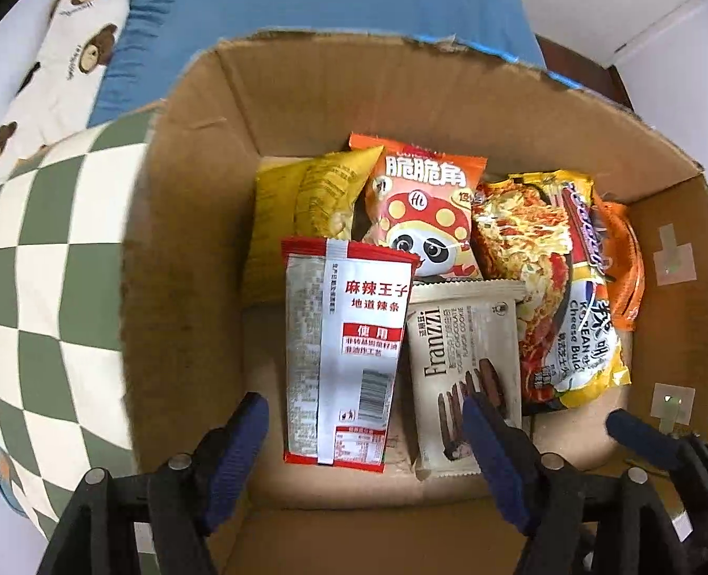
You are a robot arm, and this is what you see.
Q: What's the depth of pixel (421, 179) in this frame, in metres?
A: 0.164 m
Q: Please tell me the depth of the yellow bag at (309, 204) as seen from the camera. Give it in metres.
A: 0.148 m
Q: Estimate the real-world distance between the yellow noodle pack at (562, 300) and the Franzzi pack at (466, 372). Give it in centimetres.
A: 7.3 cm
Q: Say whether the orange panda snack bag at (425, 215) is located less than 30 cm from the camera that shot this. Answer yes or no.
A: Yes
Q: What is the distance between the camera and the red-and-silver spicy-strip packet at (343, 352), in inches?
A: 5.9 in
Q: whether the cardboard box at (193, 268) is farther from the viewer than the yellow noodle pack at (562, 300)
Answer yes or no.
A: No
